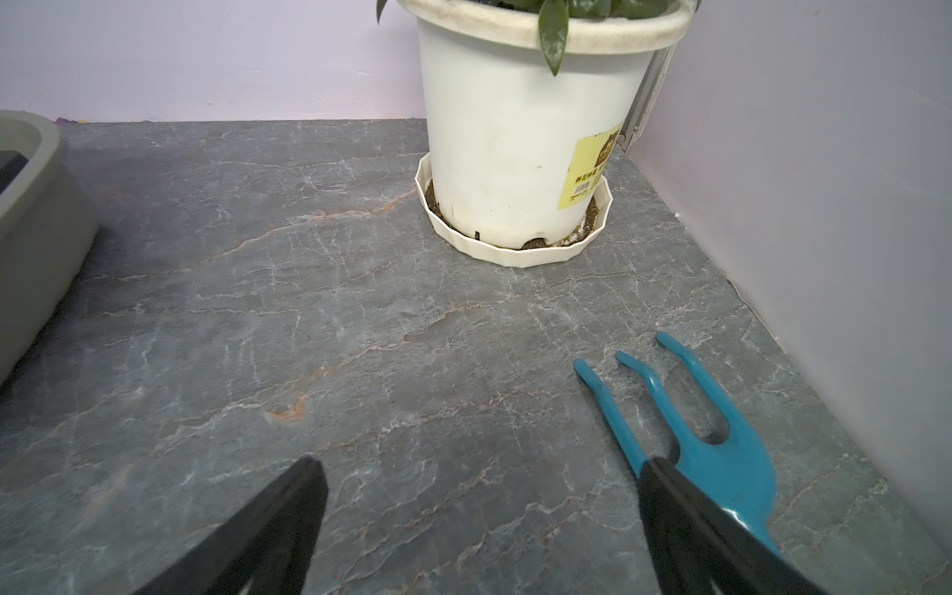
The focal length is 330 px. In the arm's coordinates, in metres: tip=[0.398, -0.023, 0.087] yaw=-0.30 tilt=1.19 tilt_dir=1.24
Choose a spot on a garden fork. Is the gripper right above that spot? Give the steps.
Garden fork: pixel (729, 469)
Going straight down, the gripper lands at: (467, 526)
Offset right in the image ≈ 0.127 m
Offset up in the image ≈ 0.023 m
Image right, in the arm's axes = (cos(yaw), sin(yaw)) = (cos(-0.30), sin(-0.30)) = (0.955, -0.296)
Image up, in the arm's axes = (-sin(yaw), cos(yaw)) = (0.296, 0.955)
Move = offset right * image right + offset up * image up = 0.127 * (0.955, -0.296) + 0.023 * (0.296, 0.955) = (0.128, -0.016) m
Goal = tip + move = (0.398, -0.023) + (0.128, -0.016) = (0.526, -0.039) m
Length of the move = sqrt(0.128^2 + (-0.016)^2) = 0.129 m
Lined up (within 0.02 m)? 0.129 >= 0.02, so no
